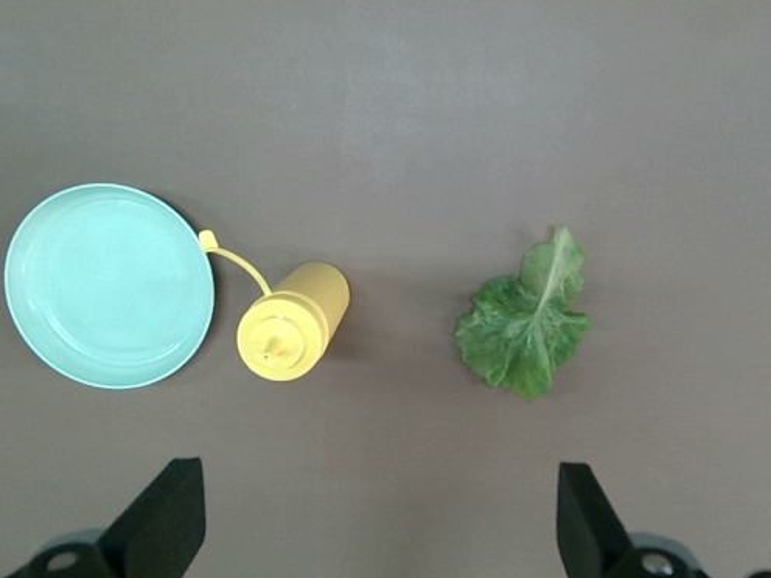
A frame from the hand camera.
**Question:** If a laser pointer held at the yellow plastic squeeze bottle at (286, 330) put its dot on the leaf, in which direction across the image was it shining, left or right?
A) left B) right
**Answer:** B

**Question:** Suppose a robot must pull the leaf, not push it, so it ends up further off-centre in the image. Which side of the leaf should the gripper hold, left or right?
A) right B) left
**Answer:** A

